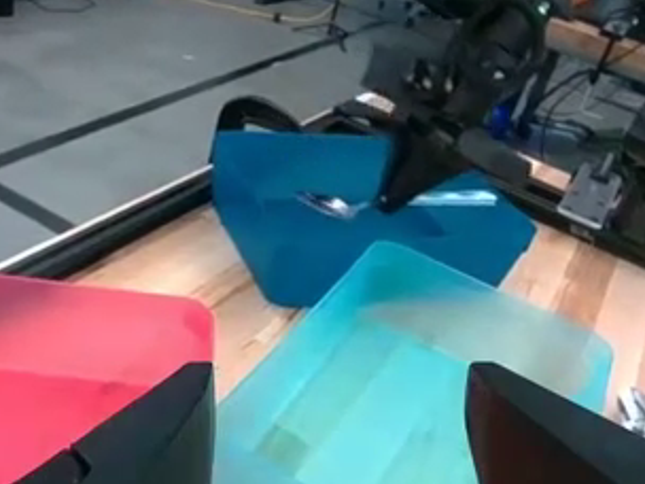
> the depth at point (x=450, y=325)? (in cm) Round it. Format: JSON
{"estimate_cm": 53}
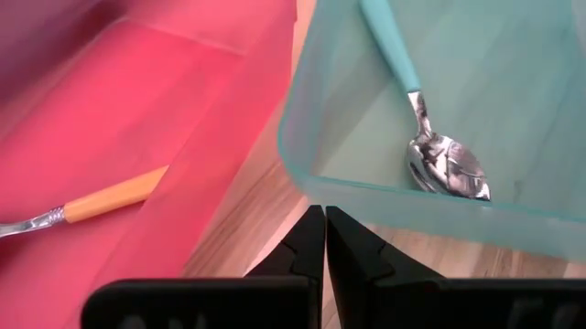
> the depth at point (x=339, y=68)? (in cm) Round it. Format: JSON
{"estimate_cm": 21}
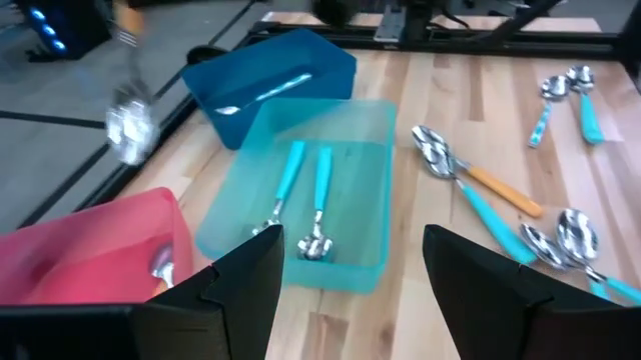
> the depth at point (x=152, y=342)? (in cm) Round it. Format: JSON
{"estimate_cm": 4}
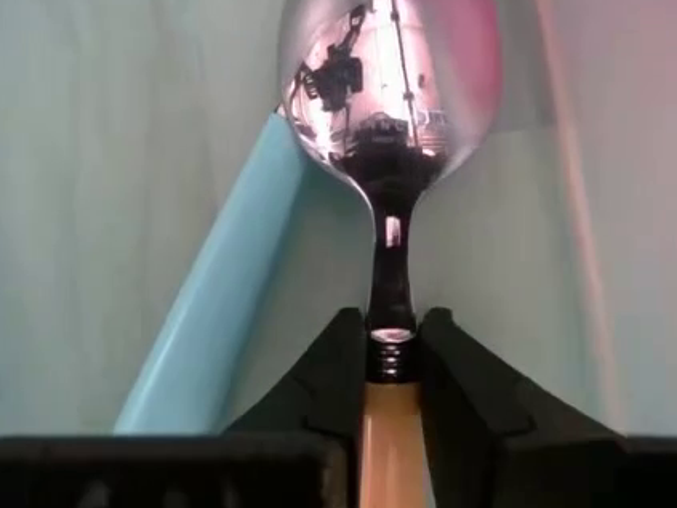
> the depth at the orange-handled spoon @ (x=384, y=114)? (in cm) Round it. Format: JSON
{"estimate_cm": 9}
